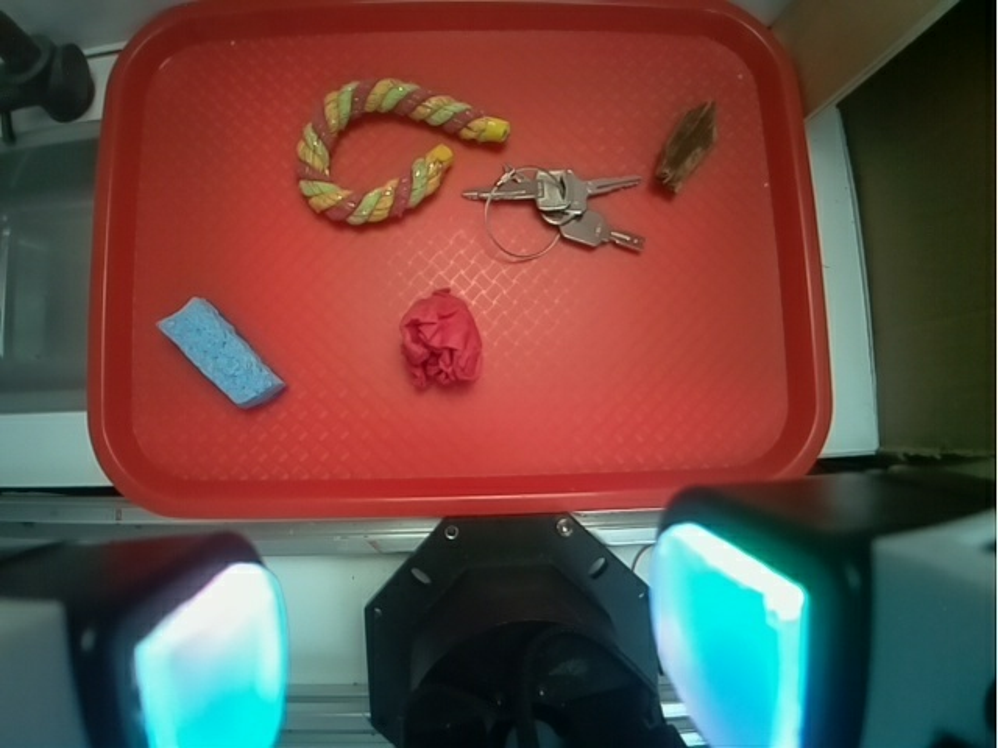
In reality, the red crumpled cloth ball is 38 mm wide.
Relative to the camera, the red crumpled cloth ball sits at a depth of 242 mm.
